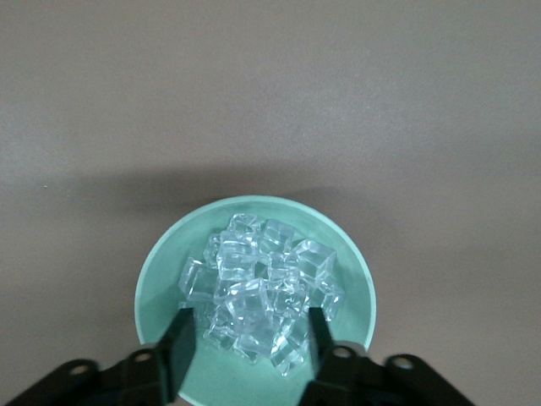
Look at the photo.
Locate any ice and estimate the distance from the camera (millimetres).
[259, 292], 214mm

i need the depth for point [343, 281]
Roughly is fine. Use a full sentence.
The camera sees point [343, 281] at a depth of 199mm.

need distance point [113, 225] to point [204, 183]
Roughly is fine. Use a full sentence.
The vector from point [113, 225] to point [204, 183] has a length of 71mm.

